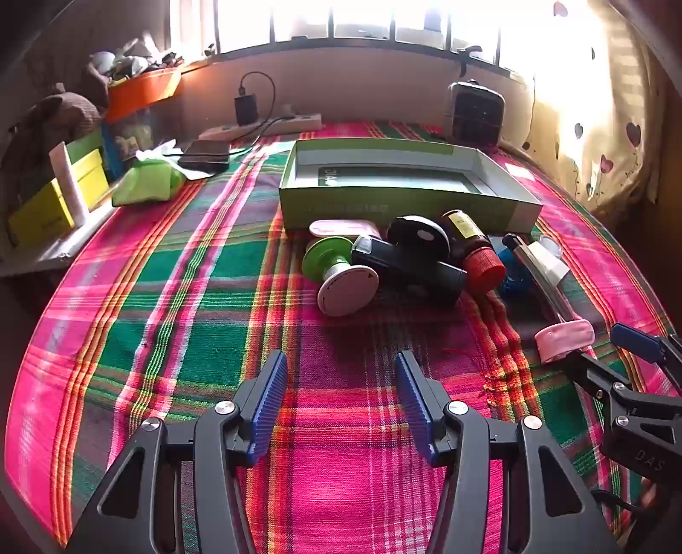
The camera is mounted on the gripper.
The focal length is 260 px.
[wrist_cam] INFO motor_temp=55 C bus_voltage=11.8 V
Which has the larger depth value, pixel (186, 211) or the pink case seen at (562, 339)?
pixel (186, 211)
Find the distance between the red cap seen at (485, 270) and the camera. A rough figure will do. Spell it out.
fourteen centimetres
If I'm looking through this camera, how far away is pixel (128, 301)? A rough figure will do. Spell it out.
fifteen centimetres
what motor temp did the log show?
55 C
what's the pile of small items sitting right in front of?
the green box
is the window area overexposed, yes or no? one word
Yes
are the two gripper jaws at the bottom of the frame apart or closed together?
apart, not touching
